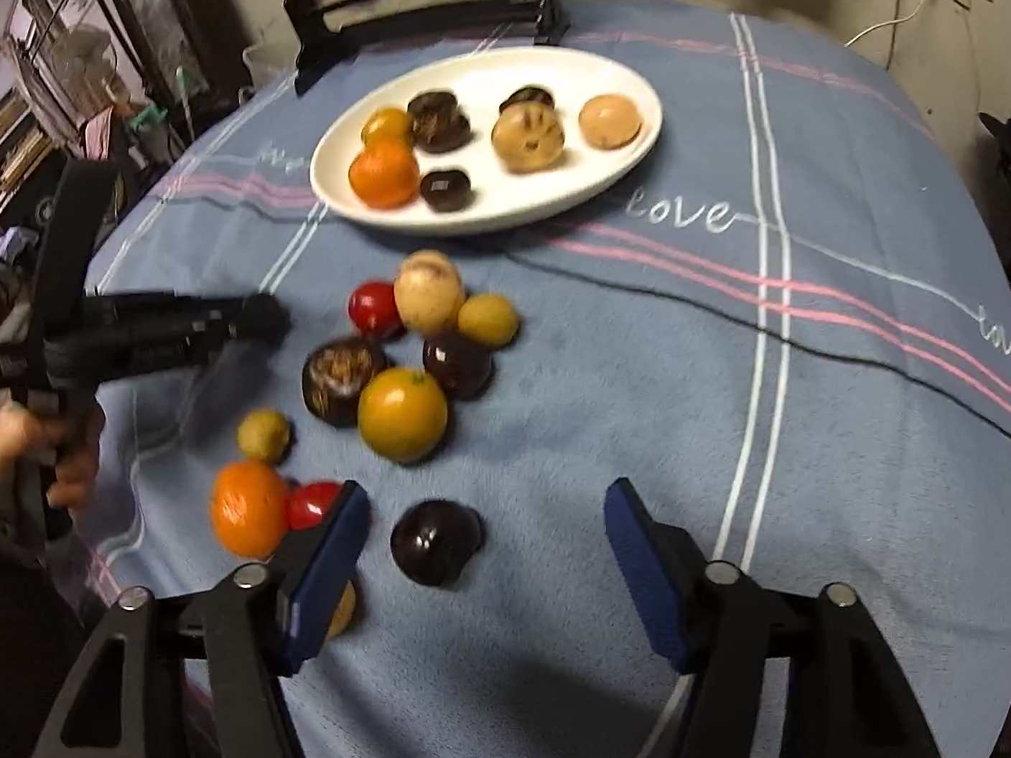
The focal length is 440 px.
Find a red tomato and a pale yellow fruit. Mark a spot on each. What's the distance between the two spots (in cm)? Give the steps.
Red tomato: pixel (372, 308), depth: about 21.3 cm
Pale yellow fruit: pixel (264, 431), depth: about 19.5 cm
Gap in the image plane: about 8.0 cm
Depth gap = 21.3 - 19.5 = 1.8 cm
Total distance = sqrt(gap in the image plane^2 + depth gap^2) = sqrt(8.0^2 + 1.8^2) = 8.2 cm
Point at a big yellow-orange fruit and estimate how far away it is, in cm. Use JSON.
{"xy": [248, 499], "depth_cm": 16.1}
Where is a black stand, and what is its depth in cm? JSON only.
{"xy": [324, 46], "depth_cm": 47.4}
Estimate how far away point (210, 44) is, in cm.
98.9
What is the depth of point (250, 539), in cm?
15.7
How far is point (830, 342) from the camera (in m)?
0.165
